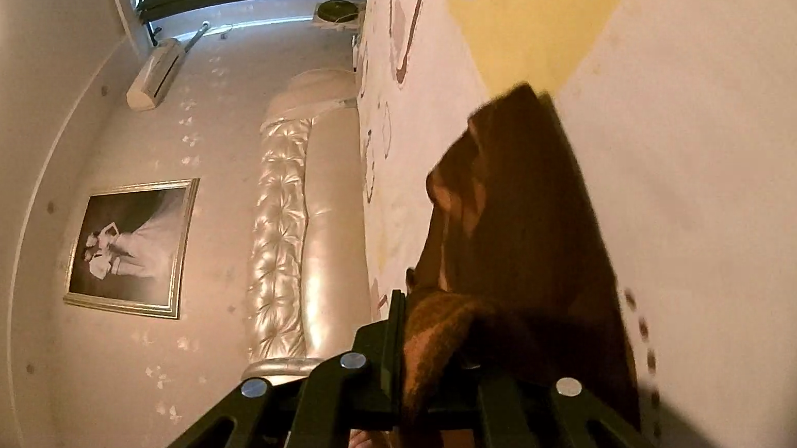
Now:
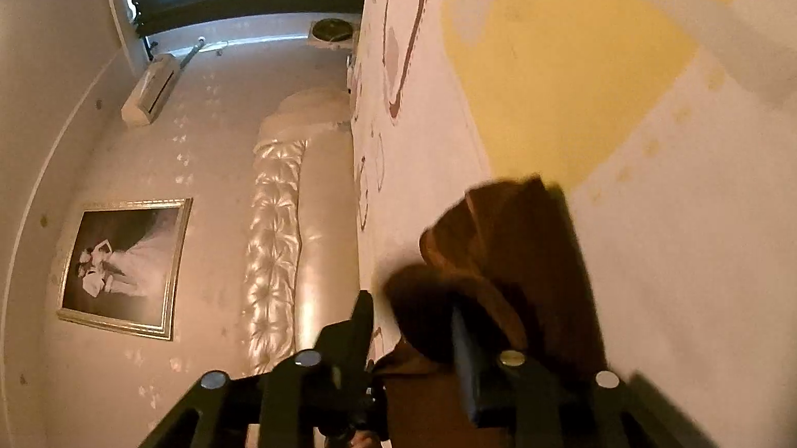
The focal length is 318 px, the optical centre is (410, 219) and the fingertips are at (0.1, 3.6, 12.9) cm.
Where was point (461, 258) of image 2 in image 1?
[465, 182]
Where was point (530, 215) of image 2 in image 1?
[522, 115]
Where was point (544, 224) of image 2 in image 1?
[535, 122]
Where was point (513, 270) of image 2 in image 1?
[512, 171]
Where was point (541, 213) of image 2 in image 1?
[533, 114]
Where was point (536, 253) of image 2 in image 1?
[529, 146]
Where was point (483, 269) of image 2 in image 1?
[485, 182]
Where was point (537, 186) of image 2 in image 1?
[528, 93]
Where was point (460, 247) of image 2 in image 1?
[464, 172]
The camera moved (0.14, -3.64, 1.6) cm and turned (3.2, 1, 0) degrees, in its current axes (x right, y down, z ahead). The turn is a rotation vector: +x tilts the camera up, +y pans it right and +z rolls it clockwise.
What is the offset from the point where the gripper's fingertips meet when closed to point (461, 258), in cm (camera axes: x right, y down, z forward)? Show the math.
Same point in image 1: (465, 182)
Lens distortion: small
Without the rotation = (465, 182) rotated by (-3.2, -1, 0) degrees = (459, 200)
Parallax in y = 200 - 258 = -58 px
Pixels from centre = 200 - 219 = -19 px
Depth = (focal length * move down - pixels from centre * move ahead) / parallax = (318 * (-3.64) - (-19) * 1.6) / (-58) = (-1157.52 - (-30.4)) / (-58) = -1127.12 / (-58) = 19.4 cm
Right of the camera = (x - centre x) * depth / focal length = (461 - 410) * 19.4 / 318 = 3.1 cm
Down from the camera = (y - centre y) * depth / focal length = (258 - 219) * 19.4 / 318 = 2.4 cm
From the fingertips = (right, down, depth) - fingertips = (3.1, 2.4, 19.4) - (0.1, 3.6, 12.9) = (3.0, -1.2, 6.5) cm
Between the fingers? no
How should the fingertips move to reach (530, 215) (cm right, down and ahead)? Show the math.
Same point in image 1: (522, 115)
Lens distortion: too large to triangulate
Depth by eye ≈ 11.4 cm
Right of the camera ≈ 4.5 cm
Down from the camera ≈ -0.2 cm
From the fingertips = (right, down, depth) - fingertips = (4.5, -0.2, 11.4) - (0.1, 3.6, 12.9) = (4.4, -3.8, -1.5) cm
Between the fingers? no
